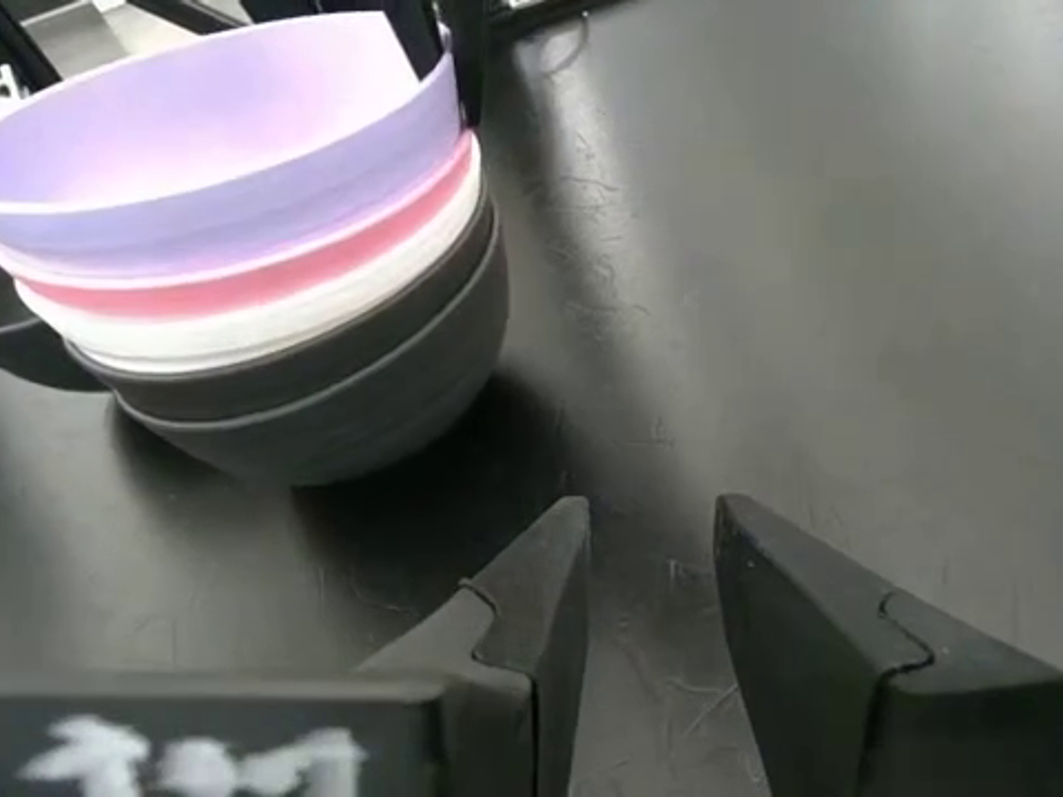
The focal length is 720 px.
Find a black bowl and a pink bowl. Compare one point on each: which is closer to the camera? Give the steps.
Black bowl: pixel (335, 435), depth ≈ 21.1 cm
Pink bowl: pixel (195, 295), depth ≈ 16.9 cm
Depths: 16.9 < 21.1
Closer: pink bowl
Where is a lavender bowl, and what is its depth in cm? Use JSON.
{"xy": [240, 140], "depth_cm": 26.7}
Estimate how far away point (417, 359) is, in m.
0.210
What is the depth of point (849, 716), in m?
0.064
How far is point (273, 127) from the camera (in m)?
0.267
